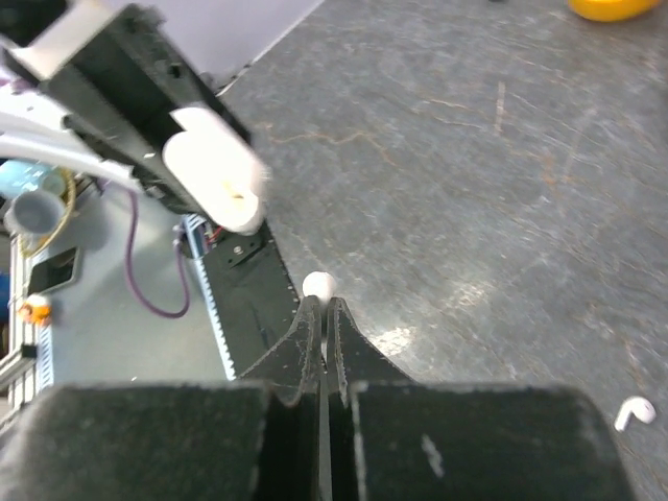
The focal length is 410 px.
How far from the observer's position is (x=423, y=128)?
490 mm

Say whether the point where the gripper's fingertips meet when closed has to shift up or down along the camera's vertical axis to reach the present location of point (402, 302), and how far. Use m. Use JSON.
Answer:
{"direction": "down", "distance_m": 0.033}

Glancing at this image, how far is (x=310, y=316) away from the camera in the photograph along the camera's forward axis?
0.402 feet

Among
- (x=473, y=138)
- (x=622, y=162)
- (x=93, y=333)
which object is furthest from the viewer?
(x=93, y=333)

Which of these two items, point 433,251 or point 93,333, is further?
point 93,333

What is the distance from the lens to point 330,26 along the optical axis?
2.063ft

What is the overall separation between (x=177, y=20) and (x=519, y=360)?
0.708 metres

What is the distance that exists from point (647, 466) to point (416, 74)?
1.514ft

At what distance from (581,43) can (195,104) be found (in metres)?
0.419

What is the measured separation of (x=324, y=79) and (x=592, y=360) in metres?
0.488

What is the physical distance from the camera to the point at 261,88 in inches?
26.04

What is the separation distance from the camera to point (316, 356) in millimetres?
94

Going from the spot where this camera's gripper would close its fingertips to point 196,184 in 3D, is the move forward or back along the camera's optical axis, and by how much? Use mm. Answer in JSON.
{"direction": "forward", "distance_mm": 62}

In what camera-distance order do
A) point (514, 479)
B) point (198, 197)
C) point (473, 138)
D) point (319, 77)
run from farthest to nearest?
point (319, 77) → point (473, 138) → point (198, 197) → point (514, 479)

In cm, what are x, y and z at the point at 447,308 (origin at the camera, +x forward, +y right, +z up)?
(40.9, 11.6, -5.7)

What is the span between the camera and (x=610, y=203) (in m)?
0.369

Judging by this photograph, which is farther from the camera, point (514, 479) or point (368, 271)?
point (368, 271)

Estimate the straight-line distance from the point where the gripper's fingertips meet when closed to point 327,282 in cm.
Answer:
1.0

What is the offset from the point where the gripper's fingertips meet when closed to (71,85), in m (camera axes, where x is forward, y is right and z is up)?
(0.076, -0.143, 0.113)

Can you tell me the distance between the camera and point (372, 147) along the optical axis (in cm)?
51.6

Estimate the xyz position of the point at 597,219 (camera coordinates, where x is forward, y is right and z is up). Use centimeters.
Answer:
(37.0, 24.3, 2.9)

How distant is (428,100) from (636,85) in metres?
0.208

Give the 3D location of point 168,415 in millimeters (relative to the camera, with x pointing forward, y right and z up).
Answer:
(33, -13, -13)

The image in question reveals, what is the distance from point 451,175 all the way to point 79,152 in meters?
0.414

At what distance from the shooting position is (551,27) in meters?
0.451

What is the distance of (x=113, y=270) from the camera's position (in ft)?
2.268

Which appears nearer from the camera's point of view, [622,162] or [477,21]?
[622,162]
